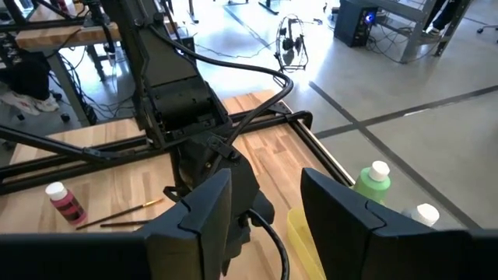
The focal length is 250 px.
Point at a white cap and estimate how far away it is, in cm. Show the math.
Pixel: (379, 171)
Endpoints: (375, 179), (383, 162)
Apparent size = √((383 - 375)² + (179 - 162)²) = 19 px
Physical size ≈ 3.2 cm
Depth = focal length · physical size / apparent size = 250 · 3.2 / 19 = 42.1 cm
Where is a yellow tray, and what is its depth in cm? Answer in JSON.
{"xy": [296, 213], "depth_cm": 47.0}
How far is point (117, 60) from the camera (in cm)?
272.8
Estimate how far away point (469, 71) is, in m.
2.755
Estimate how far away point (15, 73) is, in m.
1.403
